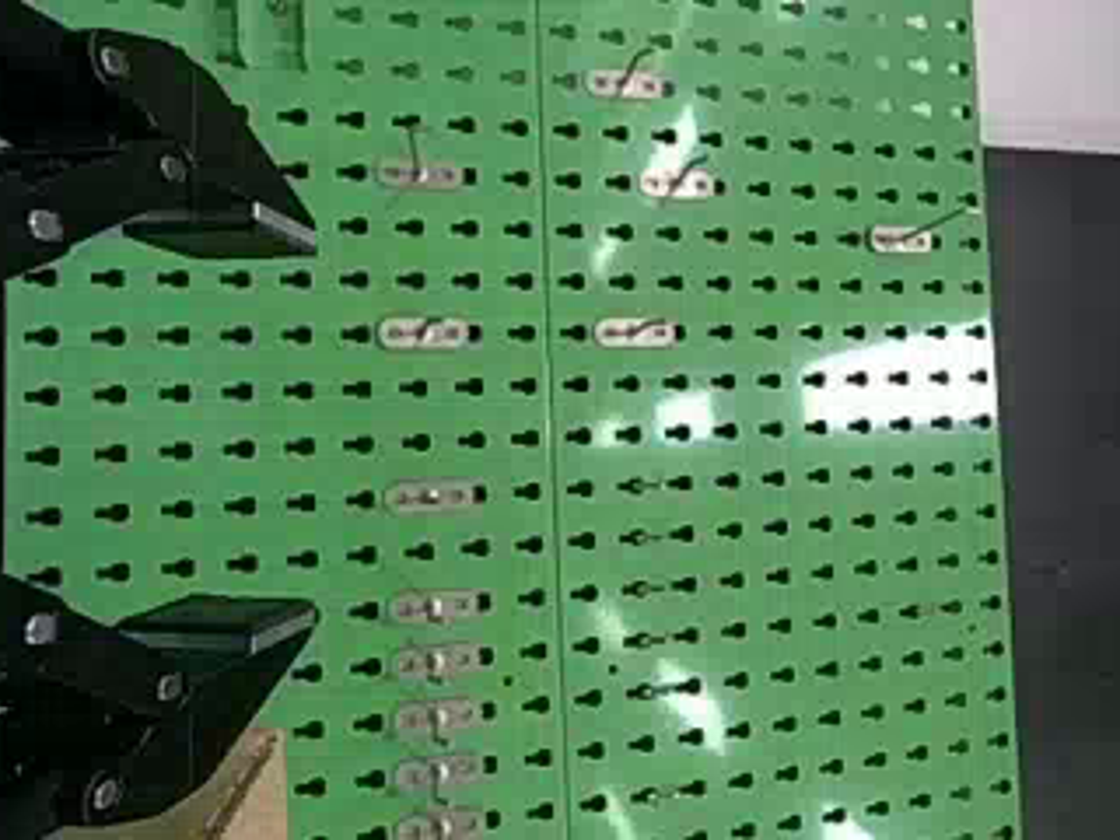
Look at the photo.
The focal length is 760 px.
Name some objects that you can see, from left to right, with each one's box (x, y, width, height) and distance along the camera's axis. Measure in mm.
green metal pegboard: [7, 0, 1011, 840], 739 mm
metal pegboard hook: [378, 119, 88, 73], 689 mm
metal pegboard hook: [868, 203, 112, 49], 794 mm

